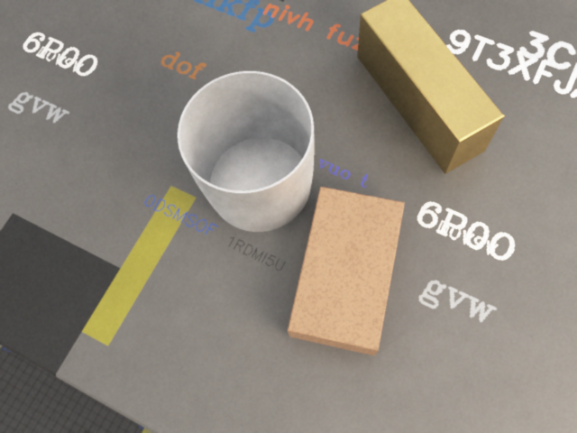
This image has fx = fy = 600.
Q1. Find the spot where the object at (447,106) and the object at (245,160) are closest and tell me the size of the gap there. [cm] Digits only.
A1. 8.0

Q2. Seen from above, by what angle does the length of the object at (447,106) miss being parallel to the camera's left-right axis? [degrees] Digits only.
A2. 60

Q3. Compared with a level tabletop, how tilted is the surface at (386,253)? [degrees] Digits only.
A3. 0

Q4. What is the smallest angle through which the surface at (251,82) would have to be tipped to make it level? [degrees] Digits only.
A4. 90

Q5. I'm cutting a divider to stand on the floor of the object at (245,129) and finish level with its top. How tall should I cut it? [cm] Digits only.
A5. 8.4

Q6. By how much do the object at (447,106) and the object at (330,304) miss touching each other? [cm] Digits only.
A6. 4.8

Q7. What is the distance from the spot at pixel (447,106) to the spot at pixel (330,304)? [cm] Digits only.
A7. 15.6

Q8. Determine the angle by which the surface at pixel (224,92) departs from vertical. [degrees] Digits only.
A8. 1

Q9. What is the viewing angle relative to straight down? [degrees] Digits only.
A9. 20

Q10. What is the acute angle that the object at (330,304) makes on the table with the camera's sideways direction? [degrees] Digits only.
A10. 77

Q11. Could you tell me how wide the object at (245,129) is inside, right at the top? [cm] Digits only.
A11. 8.4

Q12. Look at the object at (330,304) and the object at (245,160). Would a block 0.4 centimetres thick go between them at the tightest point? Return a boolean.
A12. True

